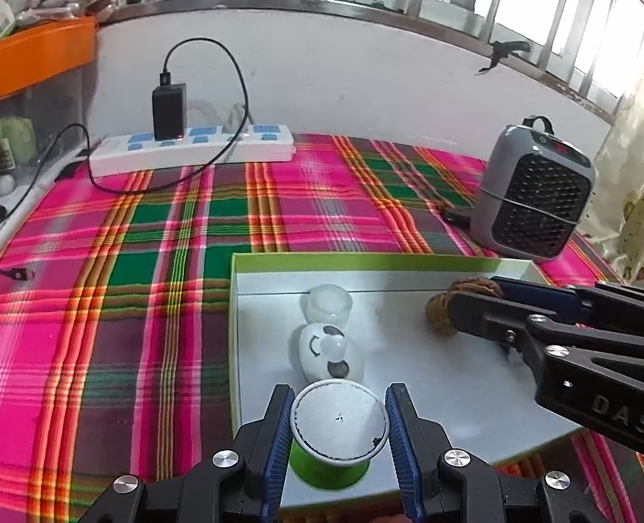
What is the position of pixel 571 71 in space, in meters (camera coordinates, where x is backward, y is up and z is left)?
(-0.526, 0.461, -0.546)

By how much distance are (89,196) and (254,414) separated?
1.005 feet

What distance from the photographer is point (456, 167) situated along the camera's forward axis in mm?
501

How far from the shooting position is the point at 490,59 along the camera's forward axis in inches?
18.34

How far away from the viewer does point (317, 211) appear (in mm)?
318

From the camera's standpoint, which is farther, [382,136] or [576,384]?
[382,136]

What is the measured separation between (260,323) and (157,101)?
0.980ft

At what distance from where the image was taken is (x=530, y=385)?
193 mm

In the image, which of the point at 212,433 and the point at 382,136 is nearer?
the point at 212,433

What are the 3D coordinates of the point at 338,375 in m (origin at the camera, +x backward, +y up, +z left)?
(-0.164, -0.058, -0.008)

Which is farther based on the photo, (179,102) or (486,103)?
(486,103)

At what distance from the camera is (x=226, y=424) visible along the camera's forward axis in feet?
0.503

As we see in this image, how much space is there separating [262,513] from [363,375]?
123 mm

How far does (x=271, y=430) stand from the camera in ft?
0.283

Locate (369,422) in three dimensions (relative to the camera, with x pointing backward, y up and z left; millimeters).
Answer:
(-102, -53, -15)

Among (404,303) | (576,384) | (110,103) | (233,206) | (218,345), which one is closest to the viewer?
(576,384)

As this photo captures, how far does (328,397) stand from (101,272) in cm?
20.9

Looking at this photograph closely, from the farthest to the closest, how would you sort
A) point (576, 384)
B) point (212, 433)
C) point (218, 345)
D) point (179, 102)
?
point (179, 102) → point (218, 345) → point (212, 433) → point (576, 384)

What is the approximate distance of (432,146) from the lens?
0.574 m

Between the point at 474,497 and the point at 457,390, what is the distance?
14.3 centimetres

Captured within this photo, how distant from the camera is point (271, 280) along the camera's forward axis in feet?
0.716

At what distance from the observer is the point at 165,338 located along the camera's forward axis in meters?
0.188

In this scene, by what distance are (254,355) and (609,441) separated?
0.269m
